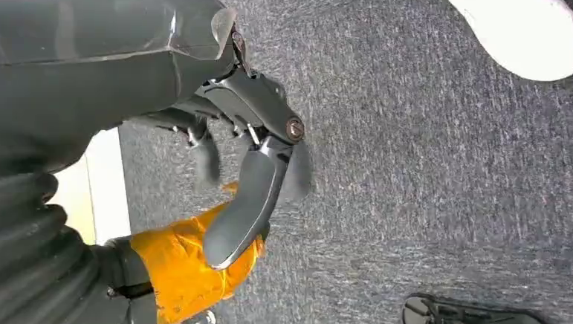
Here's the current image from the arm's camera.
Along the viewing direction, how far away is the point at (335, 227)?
70.0 cm
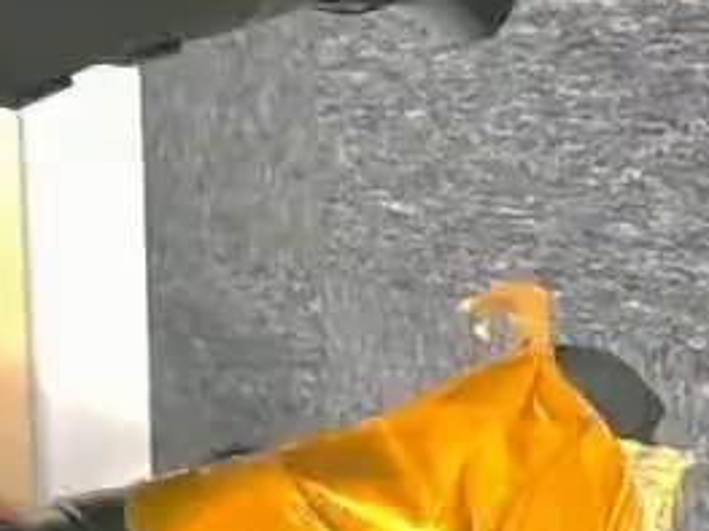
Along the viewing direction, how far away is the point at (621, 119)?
78.8 cm
